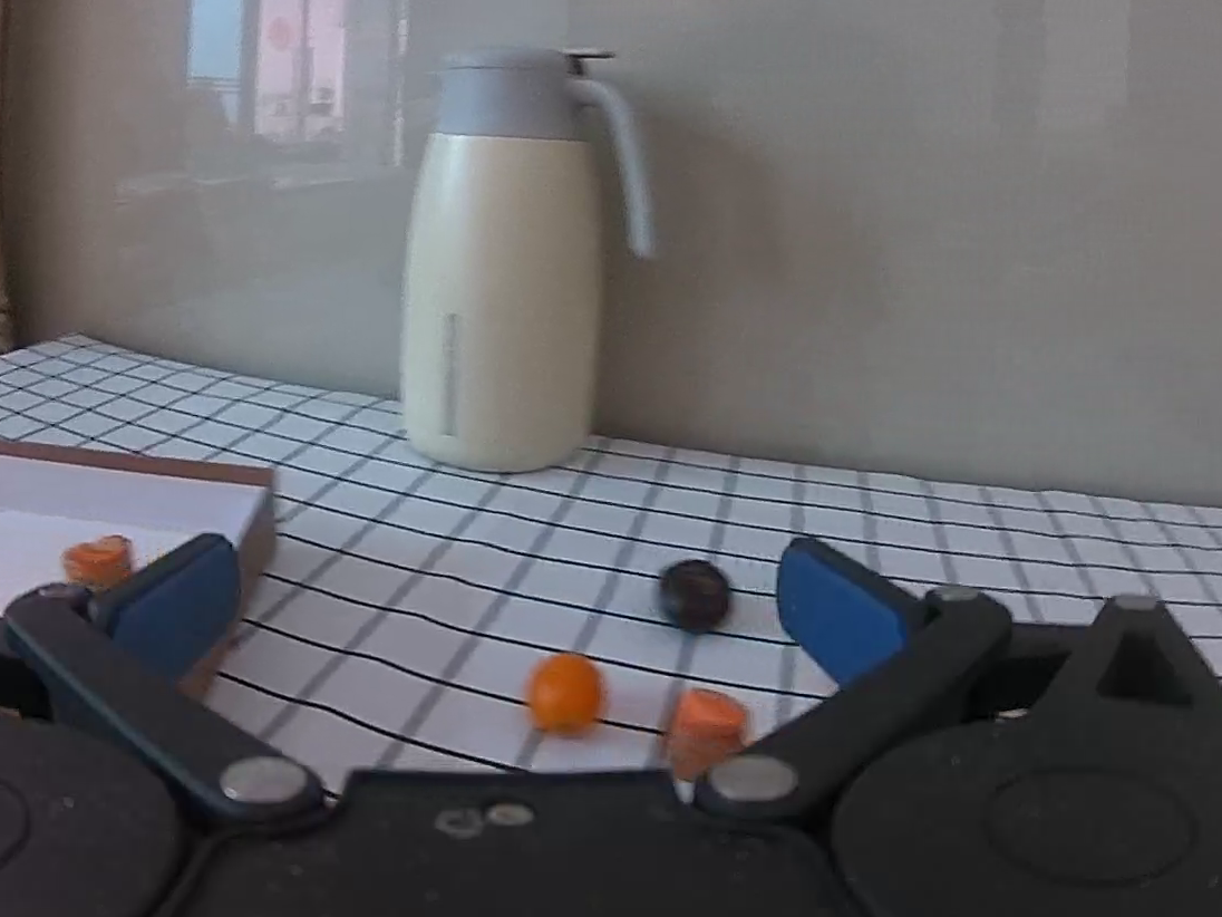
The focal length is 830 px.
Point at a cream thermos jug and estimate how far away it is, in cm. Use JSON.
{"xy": [504, 229], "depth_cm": 50.6}
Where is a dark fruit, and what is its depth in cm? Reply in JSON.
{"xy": [696, 597], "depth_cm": 36.8}
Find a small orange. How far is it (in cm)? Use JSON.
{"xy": [565, 692], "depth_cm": 29.5}
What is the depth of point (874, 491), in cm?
52.6
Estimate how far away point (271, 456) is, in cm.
54.4
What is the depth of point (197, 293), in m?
0.732
